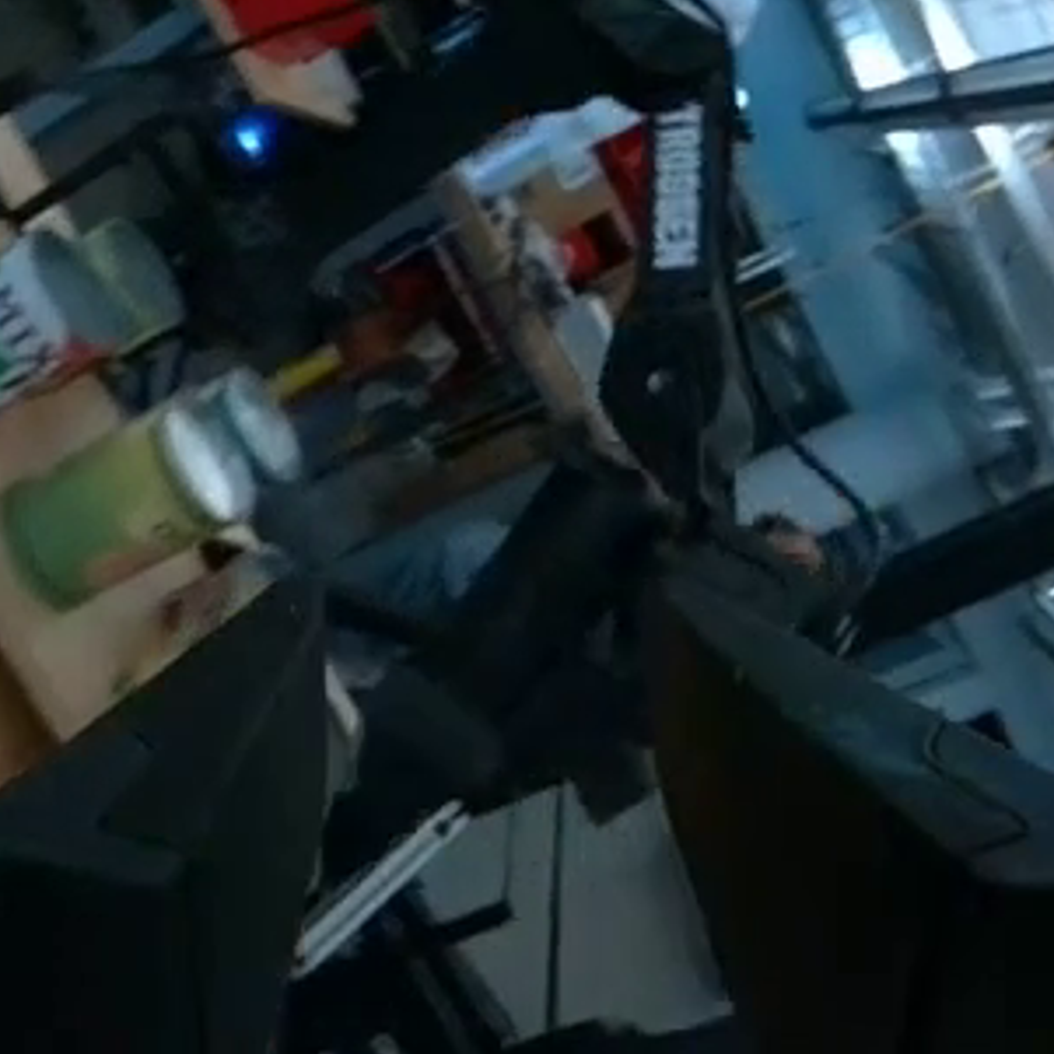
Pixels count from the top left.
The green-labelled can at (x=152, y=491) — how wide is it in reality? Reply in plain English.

A gripper closing on the green-labelled can at (x=152, y=491) needs an opening of about 6.2 centimetres.

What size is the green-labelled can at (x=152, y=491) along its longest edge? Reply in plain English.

The estimate for the length of the green-labelled can at (x=152, y=491) is 11.7 centimetres.

